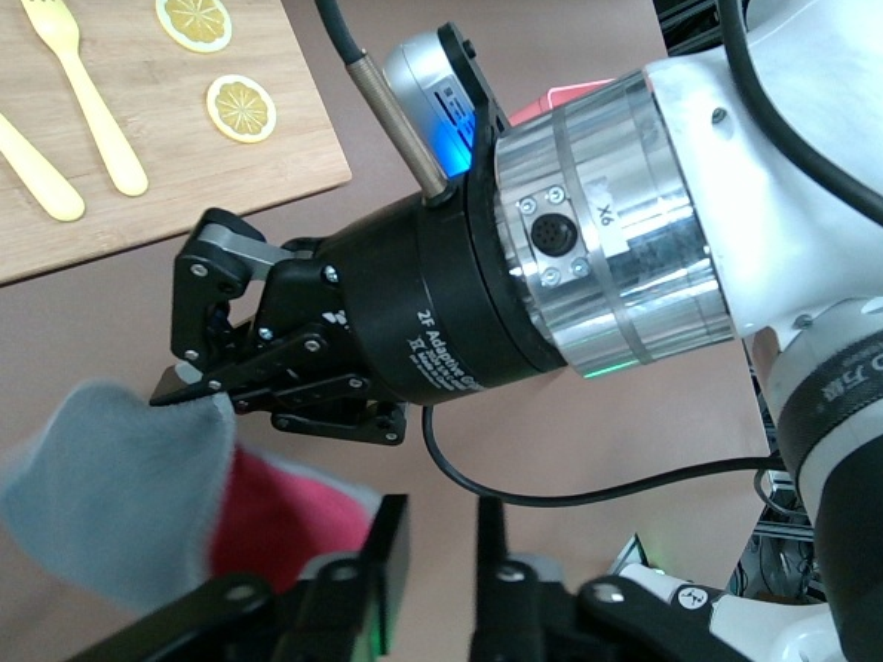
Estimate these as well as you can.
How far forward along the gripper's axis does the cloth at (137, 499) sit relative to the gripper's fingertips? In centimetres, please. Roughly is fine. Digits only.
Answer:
10
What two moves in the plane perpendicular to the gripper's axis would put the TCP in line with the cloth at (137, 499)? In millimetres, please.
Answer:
left: 150, down: 34
